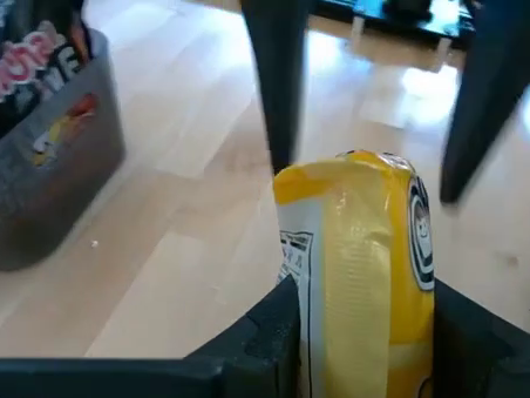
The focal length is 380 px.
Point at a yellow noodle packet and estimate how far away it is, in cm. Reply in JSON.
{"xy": [366, 270], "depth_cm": 7.5}
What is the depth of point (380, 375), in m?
0.073
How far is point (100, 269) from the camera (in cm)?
22.3
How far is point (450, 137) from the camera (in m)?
0.129
